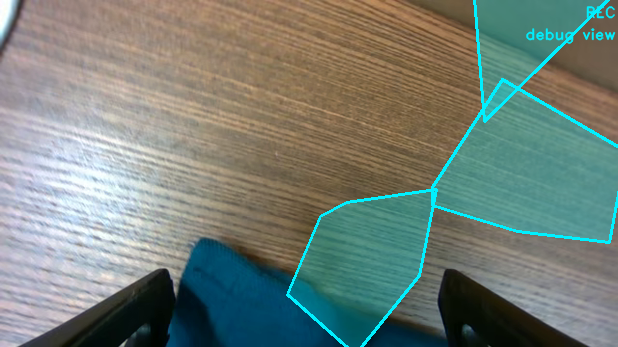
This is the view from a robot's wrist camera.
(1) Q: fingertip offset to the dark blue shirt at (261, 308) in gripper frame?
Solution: Left 1.7 cm; down 2.4 cm; forward 1.1 cm.
